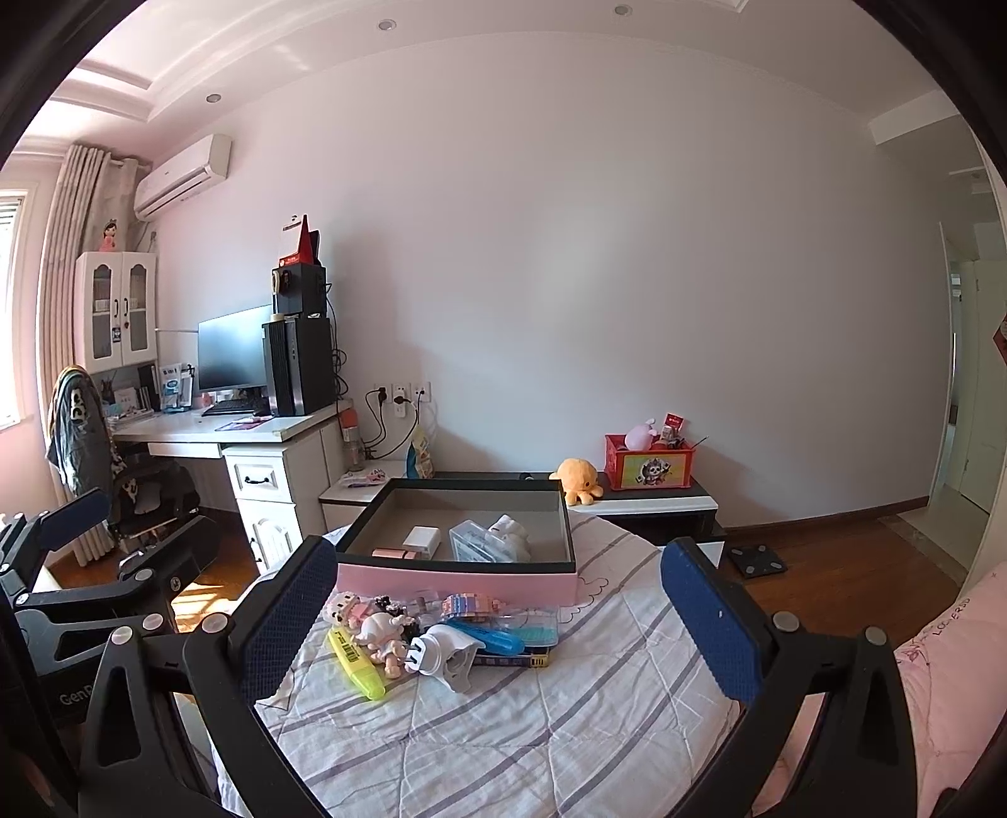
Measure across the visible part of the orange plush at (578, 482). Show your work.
Physical size ≈ 18.7 cm
Opposite edges: (564, 460), (592, 503)
Apparent size = √((592 - 564)² + (503 - 460)²) = 51 px
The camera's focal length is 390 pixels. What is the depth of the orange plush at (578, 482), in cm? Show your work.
Distance = focal length × physical size / apparent size = 390 × 18.7 / 51 = 143.0 cm
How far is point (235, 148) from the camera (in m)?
1.370
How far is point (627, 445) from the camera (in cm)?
145.4
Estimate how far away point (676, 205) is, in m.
1.323
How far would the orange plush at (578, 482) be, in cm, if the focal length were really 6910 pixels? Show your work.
Distance = focal length × physical size / apparent size = 6910 × 18.7 / 51 = 2533.7 cm
